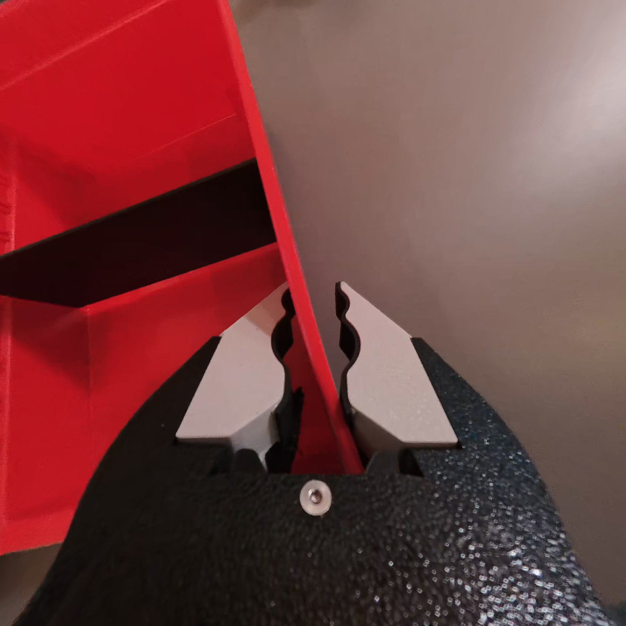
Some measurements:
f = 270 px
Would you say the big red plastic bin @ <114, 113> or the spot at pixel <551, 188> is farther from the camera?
The big red plastic bin @ <114, 113>.

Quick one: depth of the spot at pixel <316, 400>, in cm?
17.4 centimetres.

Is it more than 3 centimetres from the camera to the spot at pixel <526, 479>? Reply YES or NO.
YES.

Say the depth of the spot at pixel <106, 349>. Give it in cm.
21.3 centimetres.

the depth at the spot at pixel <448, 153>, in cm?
19.6 centimetres.

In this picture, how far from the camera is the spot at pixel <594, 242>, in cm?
16.4 centimetres.

